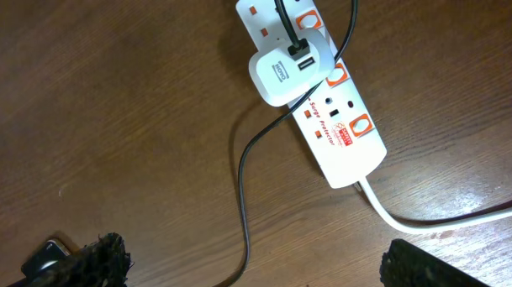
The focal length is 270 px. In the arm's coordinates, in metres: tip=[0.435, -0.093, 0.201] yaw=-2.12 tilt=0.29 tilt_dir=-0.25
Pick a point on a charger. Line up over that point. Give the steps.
Charger: at (287, 70)
Where the gripper would land: (275, 153)
Error right in the picture: about 0.010 m
Error up in the picture: about 0.080 m
Picture right, in the arm's axes = (cos(yaw), sin(yaw)) = (cos(-2.12), sin(-2.12)) = (-0.522, -0.853)
Picture up, in the arm's axes = (-sin(yaw), cos(yaw)) = (0.853, -0.522)
Move = error right * picture right + error up * picture up = 0.010 * (-0.522, -0.853) + 0.080 * (0.853, -0.522) = (0.063, -0.050) m
New position = tip + move = (0.435, -0.093) + (0.063, -0.050) = (0.498, -0.143) m
Distance to move = sqrt(0.063^2 + (-0.050)^2) = 0.080 m
Lined up already (within 0.02 m)? 0.080 >= 0.02, so no
